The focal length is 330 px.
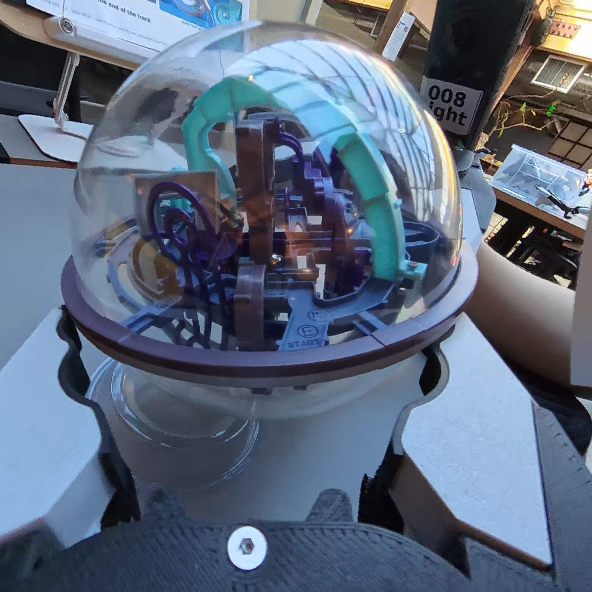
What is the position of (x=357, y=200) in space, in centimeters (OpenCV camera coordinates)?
(1.7, -2.8, 10.2)

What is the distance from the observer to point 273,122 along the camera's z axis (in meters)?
0.101

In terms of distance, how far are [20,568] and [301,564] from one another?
0.044m

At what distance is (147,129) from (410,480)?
11.9 centimetres

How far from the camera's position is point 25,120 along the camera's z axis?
447mm

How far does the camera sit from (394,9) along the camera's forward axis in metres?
4.258

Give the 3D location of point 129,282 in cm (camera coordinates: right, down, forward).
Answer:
(-5.2, -0.4, 9.6)

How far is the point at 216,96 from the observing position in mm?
102

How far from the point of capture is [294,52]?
0.360 feet

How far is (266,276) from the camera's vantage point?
95 mm

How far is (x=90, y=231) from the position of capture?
0.101m

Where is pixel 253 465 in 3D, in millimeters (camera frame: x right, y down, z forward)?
(-27, 100, 186)

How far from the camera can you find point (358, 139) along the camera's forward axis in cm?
10.4

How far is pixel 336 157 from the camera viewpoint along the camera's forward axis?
0.337 feet
